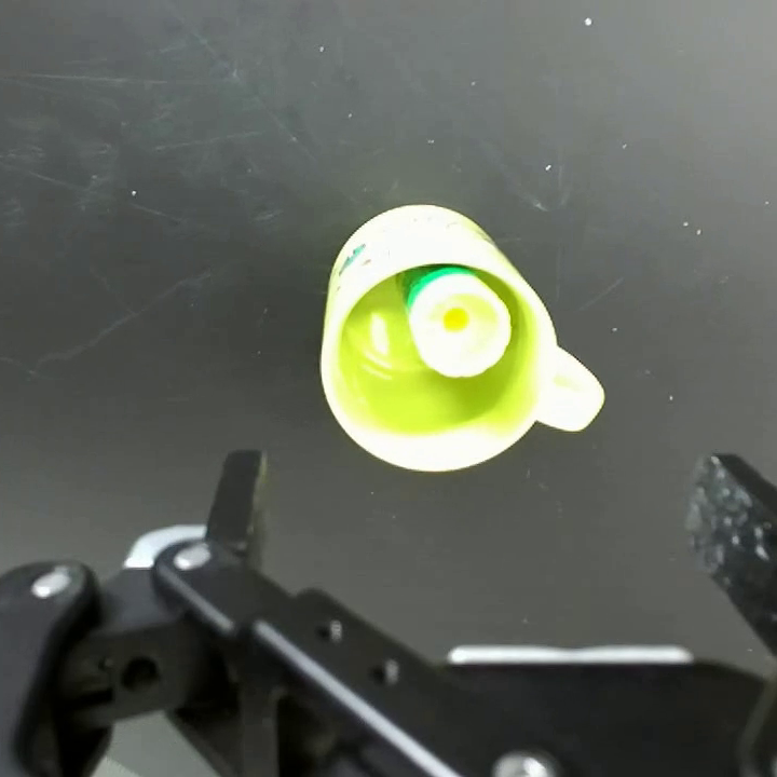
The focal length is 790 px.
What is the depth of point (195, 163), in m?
0.355
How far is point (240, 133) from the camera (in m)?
0.349
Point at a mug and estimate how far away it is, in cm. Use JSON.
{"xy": [434, 448], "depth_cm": 30.1}
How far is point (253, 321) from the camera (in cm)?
38.4
